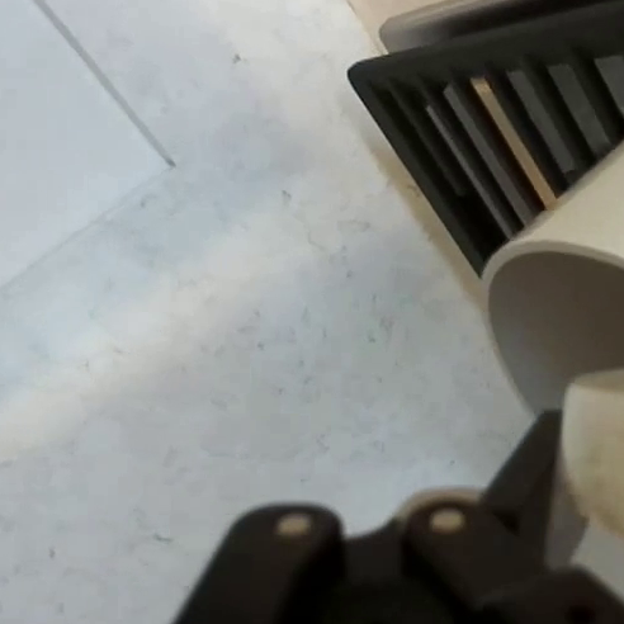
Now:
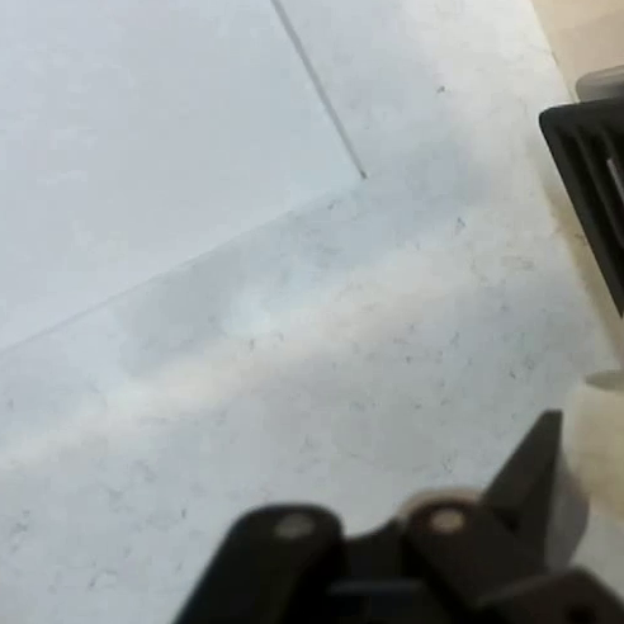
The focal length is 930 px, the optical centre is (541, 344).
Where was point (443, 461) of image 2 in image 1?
[317, 439]
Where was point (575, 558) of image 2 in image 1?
moved
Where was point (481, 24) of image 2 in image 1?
out of view
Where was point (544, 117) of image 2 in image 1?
[353, 72]
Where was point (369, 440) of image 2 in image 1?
[237, 436]
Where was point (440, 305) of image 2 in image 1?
[283, 284]
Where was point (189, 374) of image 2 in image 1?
[25, 410]
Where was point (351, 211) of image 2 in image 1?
[166, 204]
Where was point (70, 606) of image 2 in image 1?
out of view
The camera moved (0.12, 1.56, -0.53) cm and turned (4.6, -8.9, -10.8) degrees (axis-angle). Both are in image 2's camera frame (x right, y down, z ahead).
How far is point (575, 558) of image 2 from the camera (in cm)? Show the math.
In image 1: it moved, so can't triangulate
Estimated depth: about 13.4 cm
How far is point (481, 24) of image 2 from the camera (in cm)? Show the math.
In image 1: out of view, so can't triangulate
Estimated depth: about 63.7 cm
